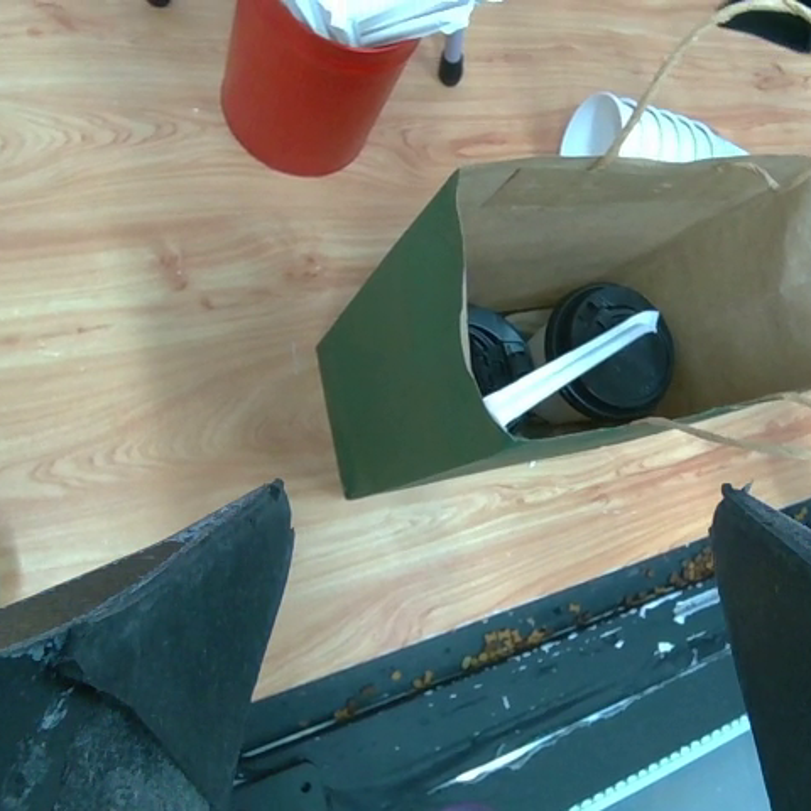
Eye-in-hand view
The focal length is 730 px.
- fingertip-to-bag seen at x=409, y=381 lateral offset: left 46 mm
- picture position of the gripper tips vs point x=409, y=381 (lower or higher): lower
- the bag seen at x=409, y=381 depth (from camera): 351 mm
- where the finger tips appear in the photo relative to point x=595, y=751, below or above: above
